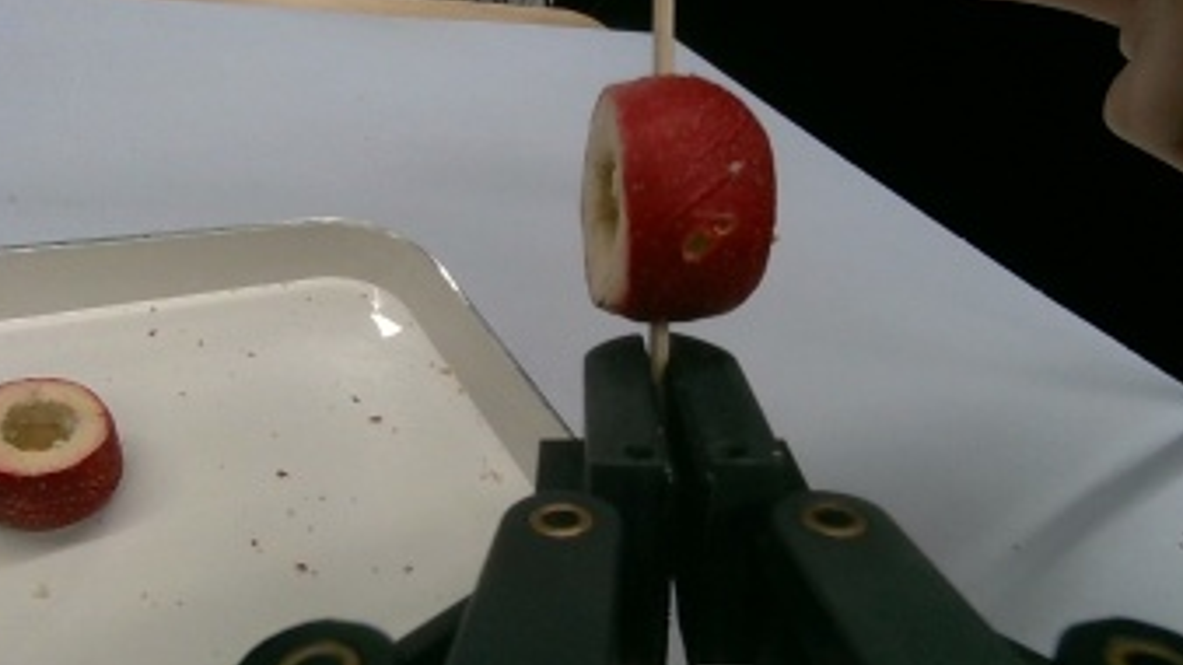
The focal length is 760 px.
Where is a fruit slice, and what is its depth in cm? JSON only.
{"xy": [29, 449], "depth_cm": 15.1}
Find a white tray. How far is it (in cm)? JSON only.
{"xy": [334, 418], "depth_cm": 19.9}
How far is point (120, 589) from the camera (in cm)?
15.0
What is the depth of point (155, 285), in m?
0.212
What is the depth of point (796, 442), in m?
0.248
